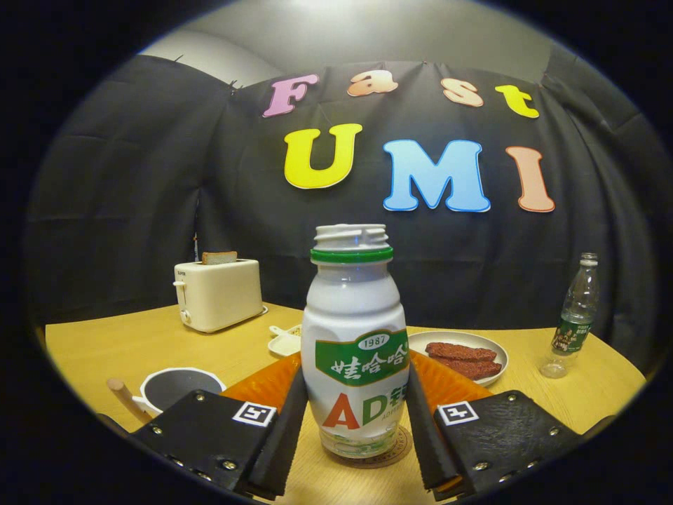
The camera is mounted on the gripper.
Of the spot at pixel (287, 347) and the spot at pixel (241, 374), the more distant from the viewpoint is the spot at pixel (287, 347).
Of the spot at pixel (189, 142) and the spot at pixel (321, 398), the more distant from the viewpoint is the spot at pixel (189, 142).
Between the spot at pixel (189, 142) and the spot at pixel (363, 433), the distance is 112.8 centimetres.
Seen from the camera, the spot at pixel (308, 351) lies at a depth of 9.7 centimetres.
